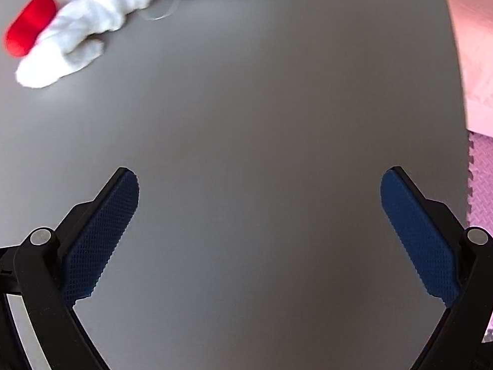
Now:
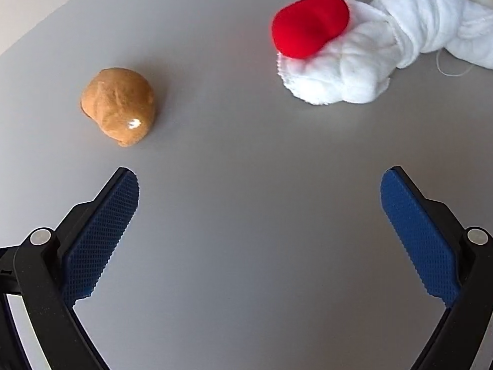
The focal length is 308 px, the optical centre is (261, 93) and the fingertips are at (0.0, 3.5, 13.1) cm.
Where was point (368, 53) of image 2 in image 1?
[58, 31]
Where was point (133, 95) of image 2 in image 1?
out of view
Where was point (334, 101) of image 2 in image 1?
[56, 78]
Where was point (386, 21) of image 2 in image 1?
out of view
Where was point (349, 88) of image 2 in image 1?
[48, 66]
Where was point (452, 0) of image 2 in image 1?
out of view
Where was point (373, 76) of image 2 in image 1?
[58, 50]
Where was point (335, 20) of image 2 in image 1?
[39, 15]
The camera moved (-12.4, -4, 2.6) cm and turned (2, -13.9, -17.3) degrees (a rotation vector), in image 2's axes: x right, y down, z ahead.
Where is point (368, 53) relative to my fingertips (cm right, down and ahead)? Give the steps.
In image 1: (58, 31)
Lens distortion: too large to triangulate
Depth by eye ≈ 15.5 cm
Right of the camera ≈ 5.7 cm
Down from the camera ≈ -2.1 cm
Offset = (right, down, depth) − fingertips = (5.7, -2.1, 15.5) − (0.0, 3.5, 13.1) = (5.7, -5.6, 2.4) cm
Between the fingers? no
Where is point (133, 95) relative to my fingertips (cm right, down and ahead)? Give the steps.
In image 1: out of view, so can't triangulate
Depth by eye ≈ 14.2 cm
Right of the camera ≈ -6.3 cm
Down from the camera ≈ 0.1 cm
Offset = (right, down, depth) − fingertips = (-6.3, 0.1, 14.2) − (0.0, 3.5, 13.1) = (-6.3, -3.4, 1.1) cm
Between the fingers? no
